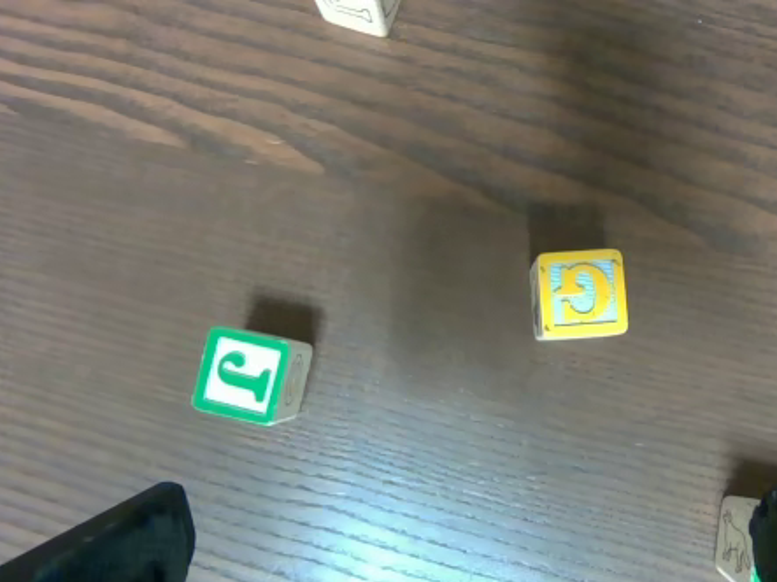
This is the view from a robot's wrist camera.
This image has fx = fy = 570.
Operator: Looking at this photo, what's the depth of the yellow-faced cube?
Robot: Roughly 202 millimeters from the viewpoint.
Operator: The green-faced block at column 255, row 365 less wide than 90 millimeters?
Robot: Yes
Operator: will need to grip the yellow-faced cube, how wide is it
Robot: roughly 33 millimeters
